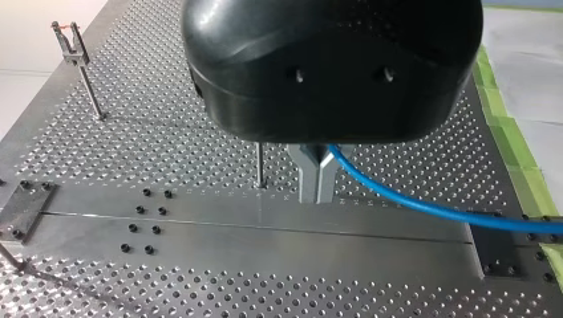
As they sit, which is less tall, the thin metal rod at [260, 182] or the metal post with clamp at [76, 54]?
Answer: The thin metal rod.
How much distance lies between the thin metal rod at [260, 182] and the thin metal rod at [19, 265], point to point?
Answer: Approx. 31.7 cm.
